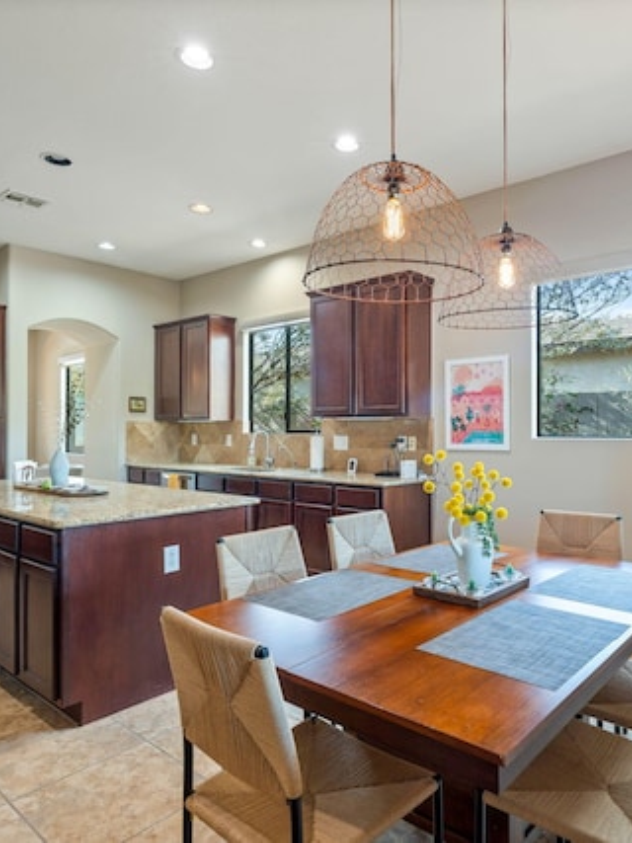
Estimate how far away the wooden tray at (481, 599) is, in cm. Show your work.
Edge pixels: (413, 591), (529, 583)
True size ≈ 38.0 cm
Size in the image = √((529 - 413)² + (591 - 583)²) = 116 px
Focal length ≈ 590 px
Depth = focal length × true size / size in the image = 590 × 38.0 / 116 = 193.3 cm
